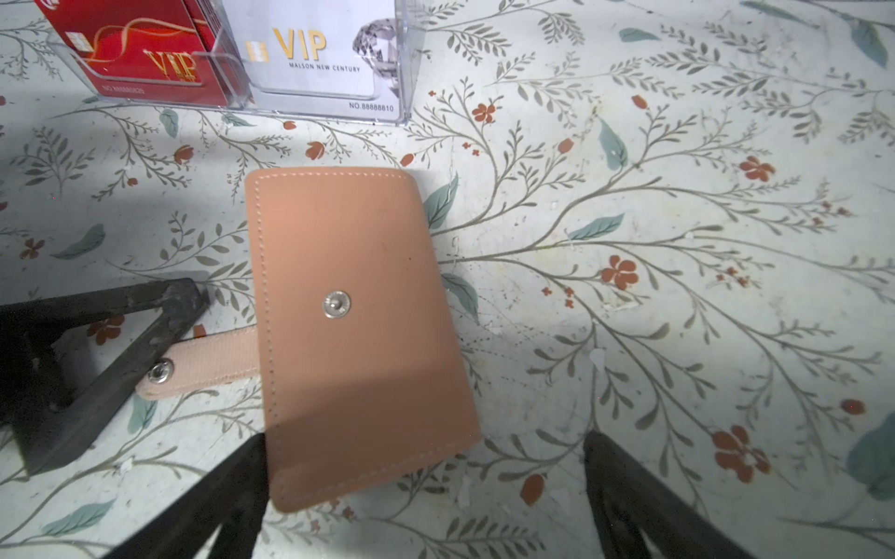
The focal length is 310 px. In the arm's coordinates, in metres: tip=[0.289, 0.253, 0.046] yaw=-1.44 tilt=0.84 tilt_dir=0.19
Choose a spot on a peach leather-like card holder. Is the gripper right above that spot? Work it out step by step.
Peach leather-like card holder: pixel (358, 328)
Going straight down, the gripper lands at: (429, 448)
Gap right in the image ≈ -0.024 m
Gap up in the image ≈ 0.034 m
Image right, in the arm's axes = (cos(yaw), sin(yaw)) = (cos(-1.44), sin(-1.44)) = (0.130, -0.991)
Image up, in the arm's axes = (-sin(yaw), cos(yaw)) = (0.991, 0.130)
Move = gap right · image right + gap up · image up = -0.024 · (0.130, -0.991) + 0.034 · (0.991, 0.130) = (0.031, 0.028) m
Goal = tip + move = (0.289, 0.253) + (0.031, 0.028) = (0.320, 0.281) m
Length of the move = √(0.031² + 0.028²) = 0.042 m
Lined up (within 0.02 m)? 0.042 ≥ 0.02, so no
